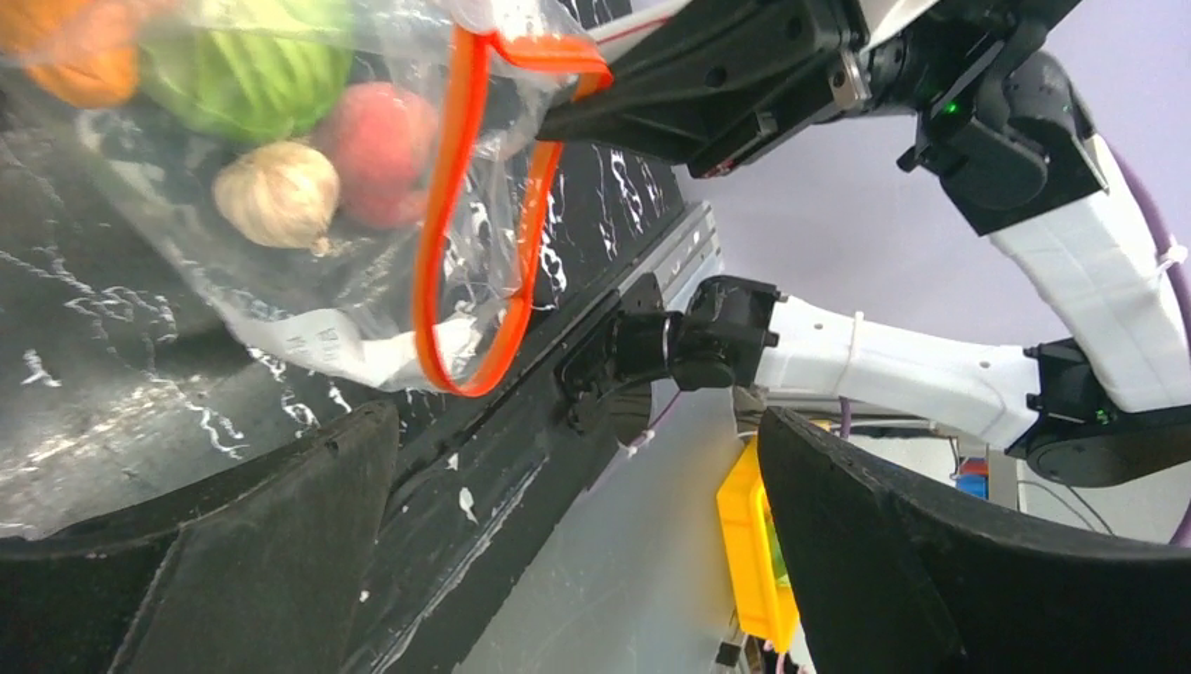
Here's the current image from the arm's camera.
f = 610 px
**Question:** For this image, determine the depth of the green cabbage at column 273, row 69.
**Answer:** 22.9 cm.

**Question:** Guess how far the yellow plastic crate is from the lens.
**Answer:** 79.1 cm.

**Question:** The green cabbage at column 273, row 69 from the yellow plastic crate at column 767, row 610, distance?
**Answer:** 80.7 cm.

